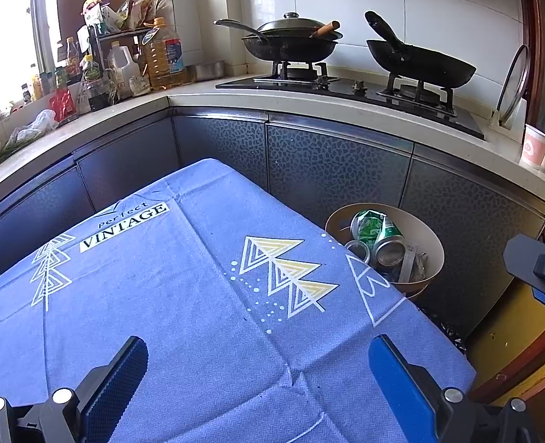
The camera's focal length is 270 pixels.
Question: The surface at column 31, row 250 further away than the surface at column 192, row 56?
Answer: No.

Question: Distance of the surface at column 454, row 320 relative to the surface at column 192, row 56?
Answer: Looks like 1473 mm.

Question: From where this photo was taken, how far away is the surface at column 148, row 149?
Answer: Looks like 833 mm.

